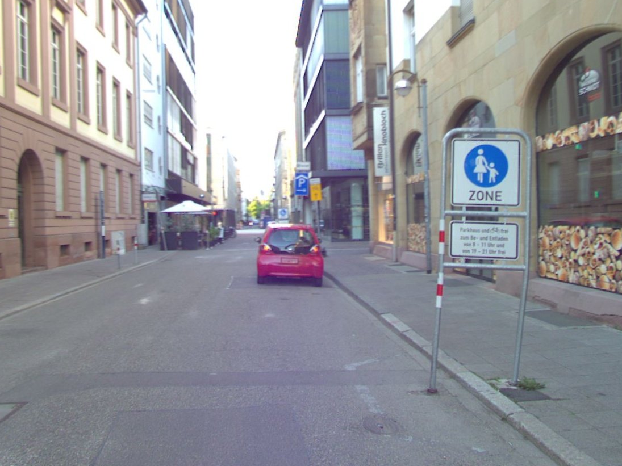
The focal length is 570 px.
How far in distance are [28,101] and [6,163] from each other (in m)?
2.67

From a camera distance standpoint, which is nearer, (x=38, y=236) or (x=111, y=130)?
(x=38, y=236)

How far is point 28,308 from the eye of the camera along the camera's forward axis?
10.5 metres

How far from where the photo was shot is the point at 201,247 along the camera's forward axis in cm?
3356

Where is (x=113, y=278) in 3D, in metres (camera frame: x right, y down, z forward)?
(-5.95, 1.34, 16.59)

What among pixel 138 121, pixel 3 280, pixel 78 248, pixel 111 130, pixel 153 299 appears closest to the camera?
pixel 153 299

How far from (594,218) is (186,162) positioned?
45479 millimetres

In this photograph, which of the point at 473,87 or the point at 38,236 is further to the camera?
the point at 38,236

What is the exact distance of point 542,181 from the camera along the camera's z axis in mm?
5061

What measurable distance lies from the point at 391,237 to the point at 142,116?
65.5 ft

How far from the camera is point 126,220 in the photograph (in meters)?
29.0

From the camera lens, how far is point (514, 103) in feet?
31.7

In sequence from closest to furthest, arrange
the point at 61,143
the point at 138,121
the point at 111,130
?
1. the point at 61,143
2. the point at 111,130
3. the point at 138,121

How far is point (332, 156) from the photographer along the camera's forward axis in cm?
3395

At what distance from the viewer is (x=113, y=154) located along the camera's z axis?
86.5 ft

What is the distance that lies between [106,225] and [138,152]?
8.37 m

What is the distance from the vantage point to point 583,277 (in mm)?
8302

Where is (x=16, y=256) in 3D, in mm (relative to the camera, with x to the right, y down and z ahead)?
(-8375, 646, 15423)

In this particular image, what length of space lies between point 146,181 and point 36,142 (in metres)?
17.4

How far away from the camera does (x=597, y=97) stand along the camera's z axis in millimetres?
7735

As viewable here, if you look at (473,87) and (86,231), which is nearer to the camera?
(473,87)

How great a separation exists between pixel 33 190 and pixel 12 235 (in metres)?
2.71

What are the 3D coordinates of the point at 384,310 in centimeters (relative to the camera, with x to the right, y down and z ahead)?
(116, 122, 940)
